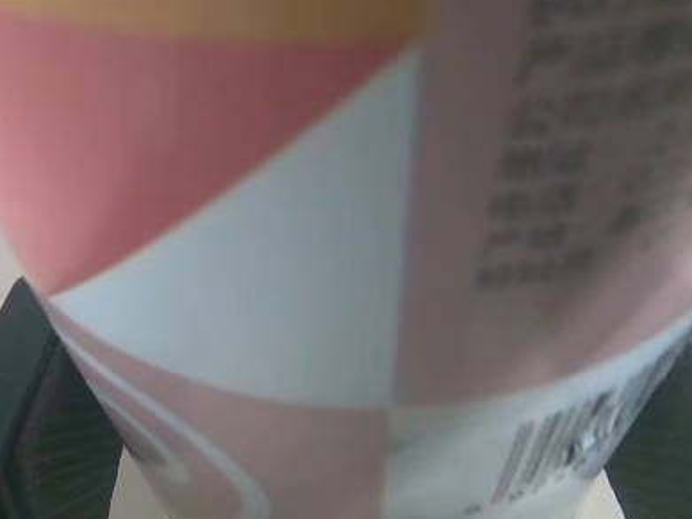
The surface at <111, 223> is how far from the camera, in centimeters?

5.2cm

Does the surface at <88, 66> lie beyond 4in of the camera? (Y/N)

N

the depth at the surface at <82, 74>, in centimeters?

4.3cm

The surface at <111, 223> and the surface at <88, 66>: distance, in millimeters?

14mm

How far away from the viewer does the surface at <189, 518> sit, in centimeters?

6.9cm

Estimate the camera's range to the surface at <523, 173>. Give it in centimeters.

4.6cm

